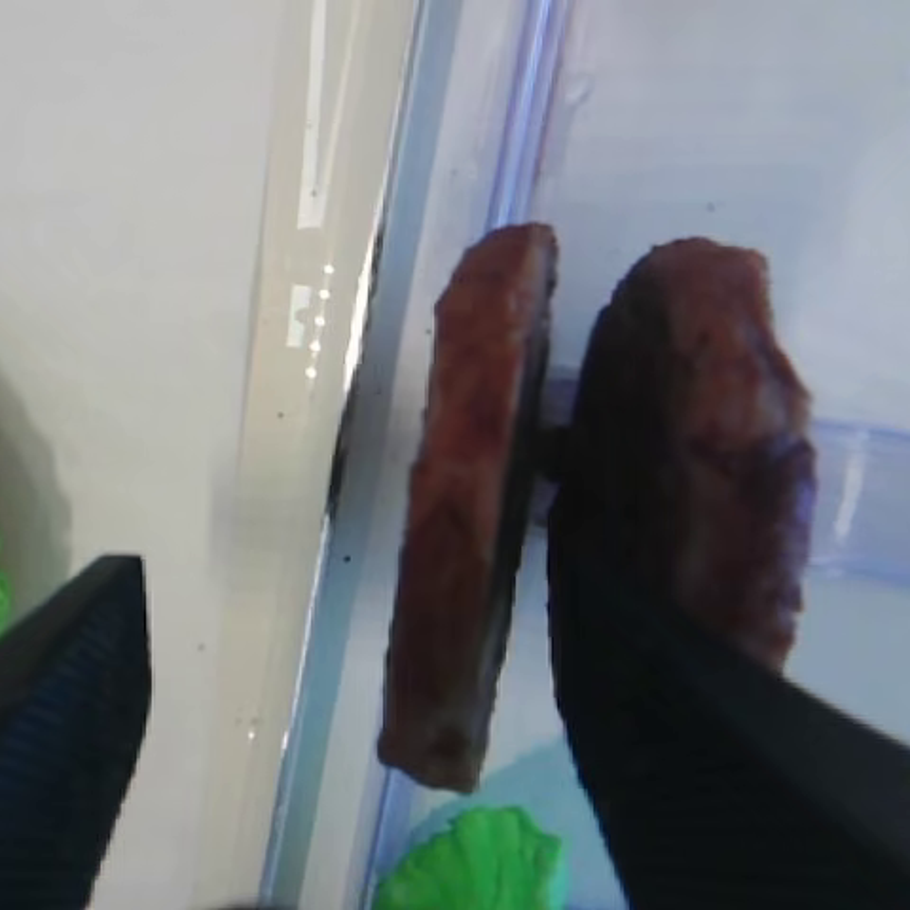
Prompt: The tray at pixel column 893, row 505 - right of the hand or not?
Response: Yes.

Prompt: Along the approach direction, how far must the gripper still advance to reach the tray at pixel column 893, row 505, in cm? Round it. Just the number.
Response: 8

